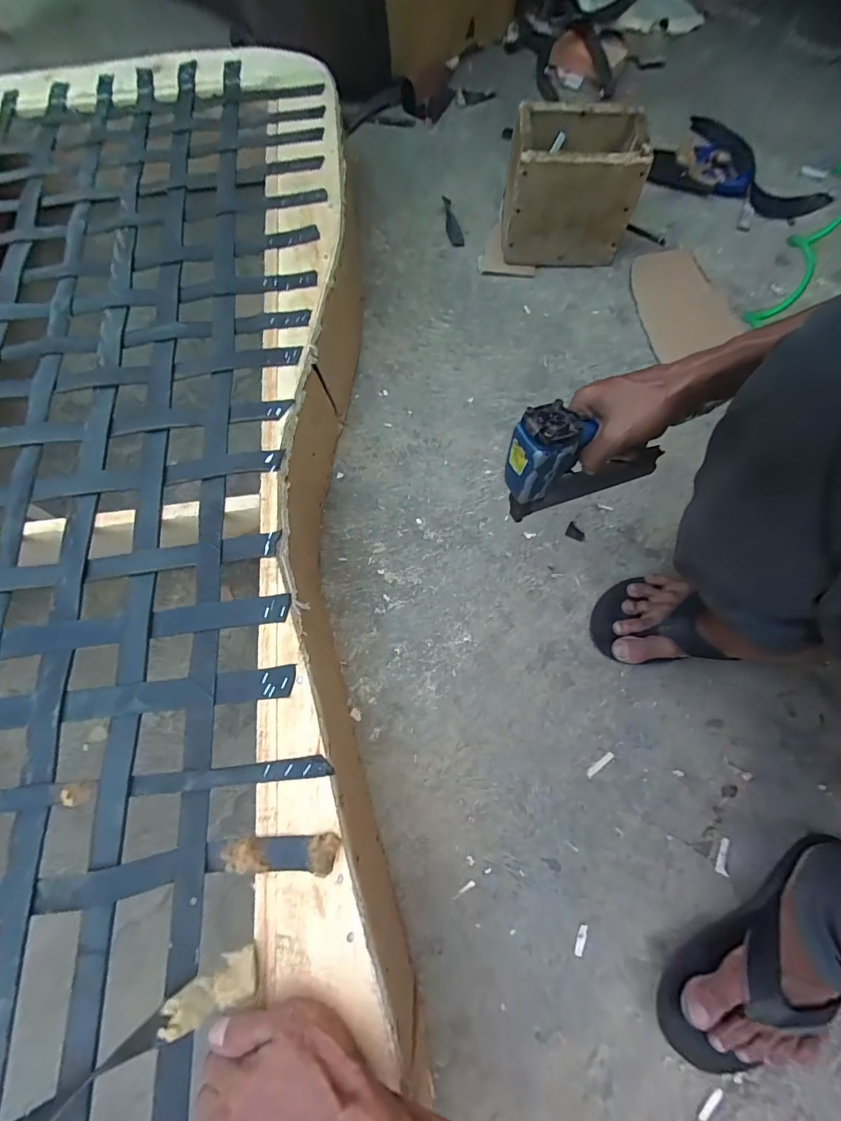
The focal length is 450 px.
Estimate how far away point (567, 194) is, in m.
0.714
